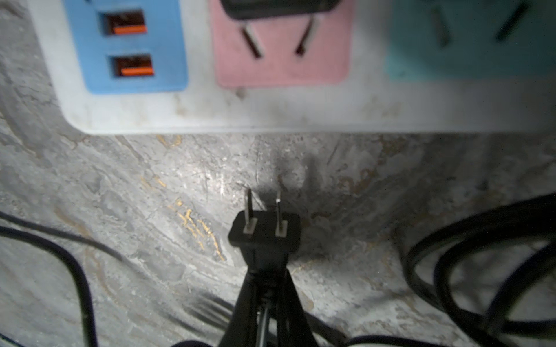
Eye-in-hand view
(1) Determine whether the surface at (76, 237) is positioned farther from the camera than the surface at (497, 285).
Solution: yes
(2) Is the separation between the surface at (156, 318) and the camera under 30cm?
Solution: yes
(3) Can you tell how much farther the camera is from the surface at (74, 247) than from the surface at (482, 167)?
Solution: 5.0cm
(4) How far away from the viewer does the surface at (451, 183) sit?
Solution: 8.0cm
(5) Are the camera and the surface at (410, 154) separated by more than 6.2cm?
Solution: yes
